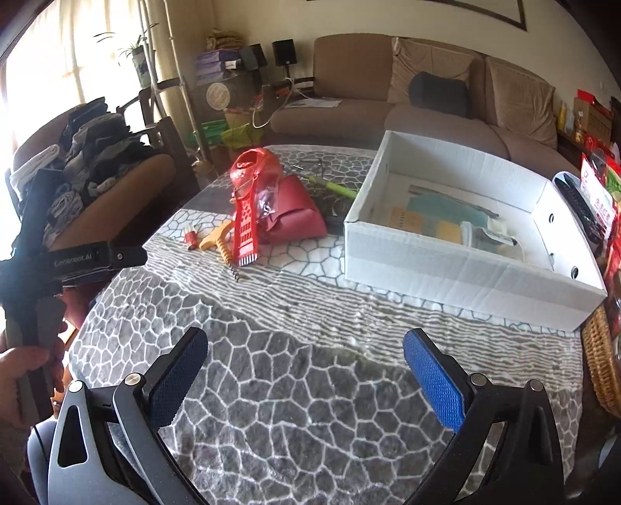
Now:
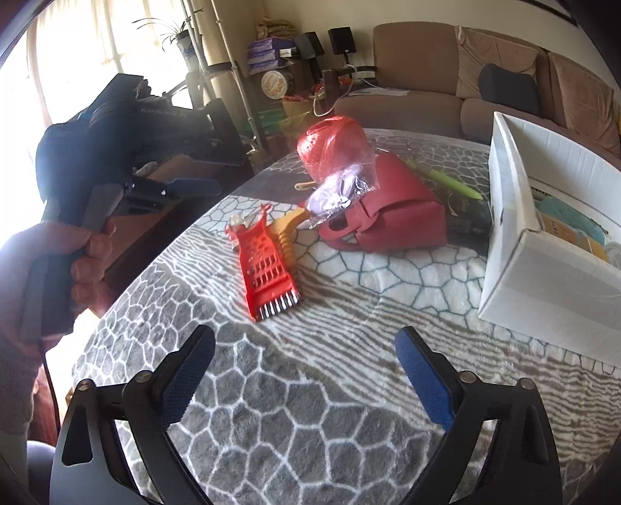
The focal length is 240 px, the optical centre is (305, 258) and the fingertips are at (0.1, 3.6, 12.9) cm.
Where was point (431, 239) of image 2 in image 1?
[315, 232]
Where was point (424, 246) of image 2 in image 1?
[311, 237]
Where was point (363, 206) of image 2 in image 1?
[269, 215]
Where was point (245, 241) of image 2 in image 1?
[196, 242]
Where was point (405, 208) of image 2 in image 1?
[294, 214]
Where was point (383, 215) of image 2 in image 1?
[280, 219]
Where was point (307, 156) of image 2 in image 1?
[236, 182]
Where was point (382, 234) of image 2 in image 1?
[281, 232]
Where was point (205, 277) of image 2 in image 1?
[170, 269]
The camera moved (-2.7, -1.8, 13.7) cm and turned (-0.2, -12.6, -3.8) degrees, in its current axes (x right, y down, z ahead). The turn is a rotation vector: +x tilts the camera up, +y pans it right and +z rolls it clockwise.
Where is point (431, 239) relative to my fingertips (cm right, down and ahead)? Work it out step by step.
In image 1: (315, 232)
Lens distortion: too large to triangulate
Depth ≈ 20.1 cm
Right of the camera ≈ 11.8 cm
Down from the camera ≈ -1.8 cm
From the fingertips = (right, down, depth) − fingertips = (11.8, -1.8, 20.1) − (0.1, 3.6, 12.9) = (11.7, -5.4, 7.2) cm
Between the fingers? no
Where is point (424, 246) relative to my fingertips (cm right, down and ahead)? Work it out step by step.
In image 1: (311, 237)
Lens distortion: too large to triangulate
Depth ≈ 21.1 cm
Right of the camera ≈ 11.5 cm
Down from the camera ≈ -1.2 cm
From the fingertips = (right, down, depth) − fingertips = (11.5, -1.2, 21.1) − (0.1, 3.6, 12.9) = (11.4, -4.8, 8.2) cm
Between the fingers? no
